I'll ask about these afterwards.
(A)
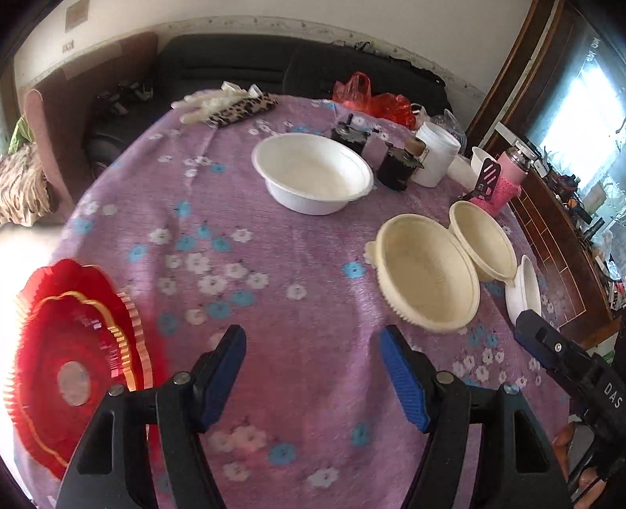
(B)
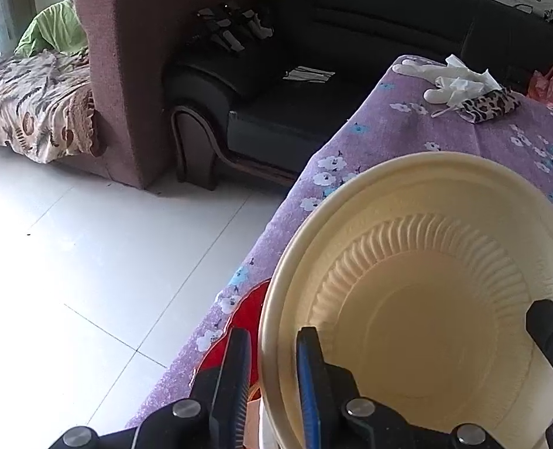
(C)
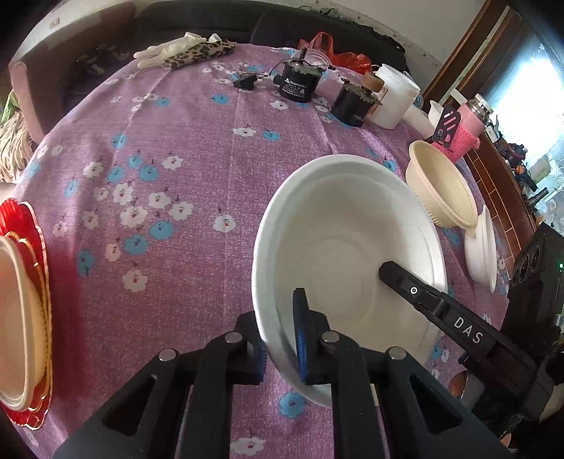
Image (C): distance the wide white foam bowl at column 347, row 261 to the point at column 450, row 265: 19 cm
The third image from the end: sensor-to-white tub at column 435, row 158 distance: 37 cm
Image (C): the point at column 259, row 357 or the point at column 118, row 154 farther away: the point at column 118, row 154
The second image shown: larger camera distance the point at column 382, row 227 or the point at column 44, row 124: the point at column 44, row 124
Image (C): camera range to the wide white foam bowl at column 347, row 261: 16 cm
